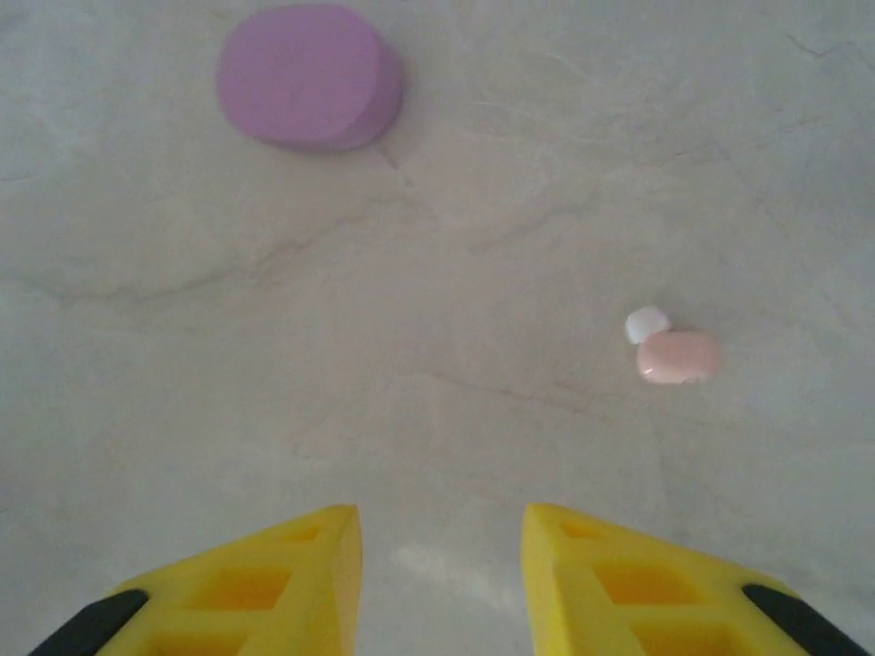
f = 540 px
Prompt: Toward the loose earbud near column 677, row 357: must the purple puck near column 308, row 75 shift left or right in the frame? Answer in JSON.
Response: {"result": "right"}

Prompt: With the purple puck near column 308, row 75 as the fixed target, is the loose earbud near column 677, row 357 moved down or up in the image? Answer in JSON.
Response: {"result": "up"}

